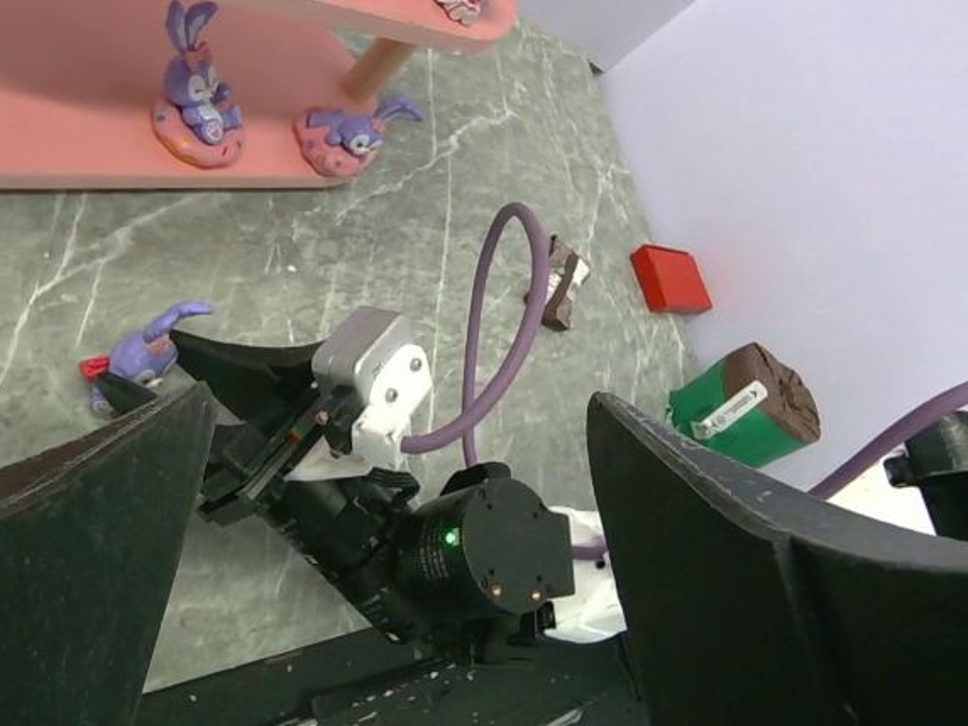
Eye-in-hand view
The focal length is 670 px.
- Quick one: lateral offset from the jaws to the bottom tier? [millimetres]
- left: 236mm
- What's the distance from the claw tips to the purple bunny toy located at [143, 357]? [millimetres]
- 252mm
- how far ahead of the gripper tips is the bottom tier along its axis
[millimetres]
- 284mm
